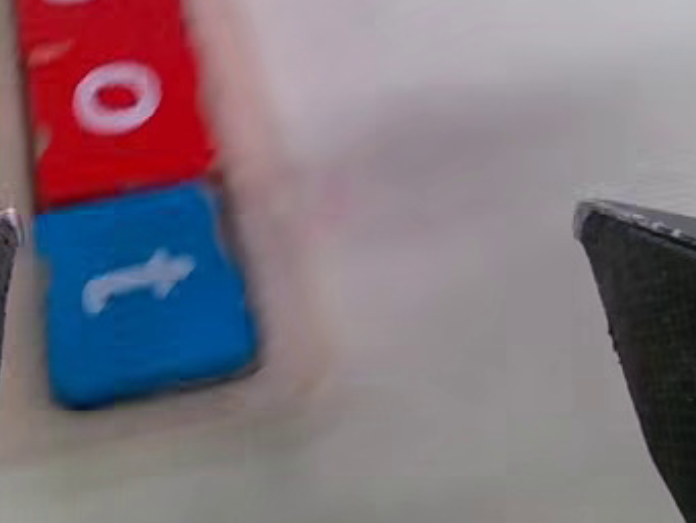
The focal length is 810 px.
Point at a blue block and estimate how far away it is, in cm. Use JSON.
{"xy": [147, 309], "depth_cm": 13.0}
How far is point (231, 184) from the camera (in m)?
0.146
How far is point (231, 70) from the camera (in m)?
0.161
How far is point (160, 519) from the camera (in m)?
0.118
